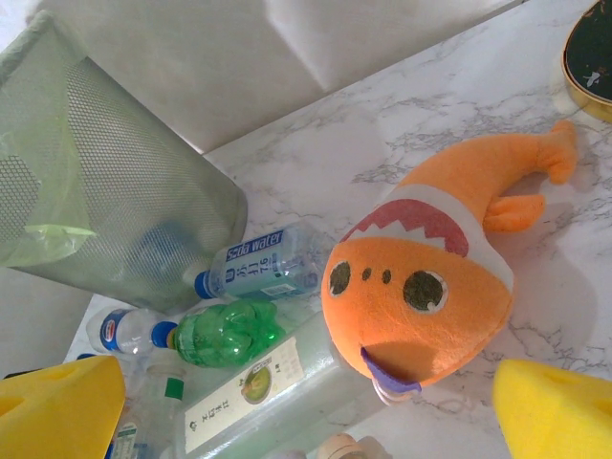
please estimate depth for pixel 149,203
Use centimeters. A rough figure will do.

38 centimeters

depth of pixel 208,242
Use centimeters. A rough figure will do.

44 centimeters

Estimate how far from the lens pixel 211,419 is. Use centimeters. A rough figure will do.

29 centimeters

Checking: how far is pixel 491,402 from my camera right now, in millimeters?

233 millimeters

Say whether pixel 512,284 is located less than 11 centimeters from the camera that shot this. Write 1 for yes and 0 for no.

0

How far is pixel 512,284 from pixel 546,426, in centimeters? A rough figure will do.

15 centimeters

